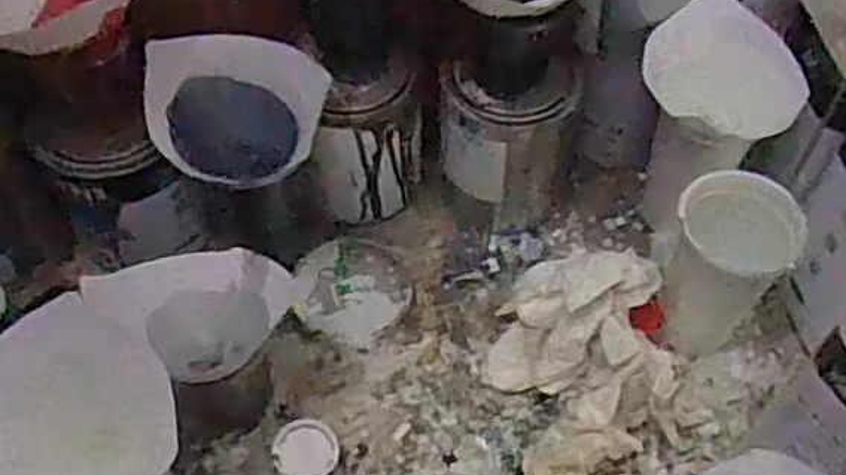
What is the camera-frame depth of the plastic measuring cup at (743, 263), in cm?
64.9
